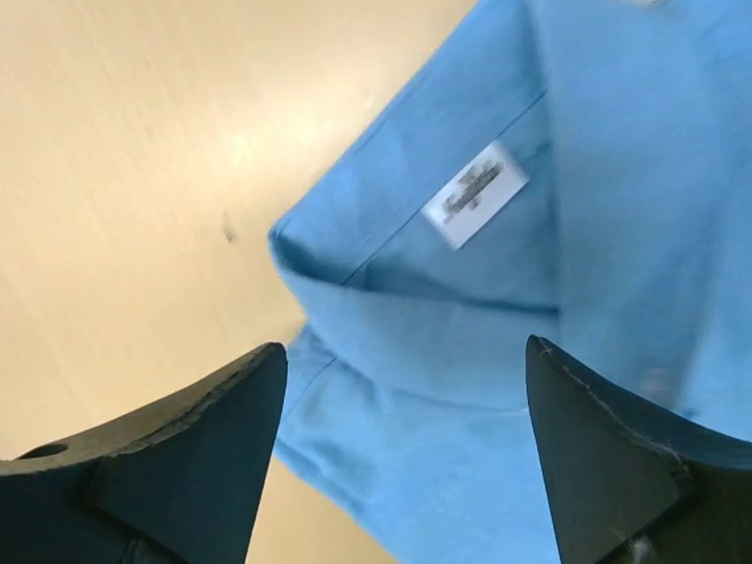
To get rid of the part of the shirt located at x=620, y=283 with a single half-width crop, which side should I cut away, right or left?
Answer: Right.
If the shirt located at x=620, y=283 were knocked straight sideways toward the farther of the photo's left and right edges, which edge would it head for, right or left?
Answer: Left.
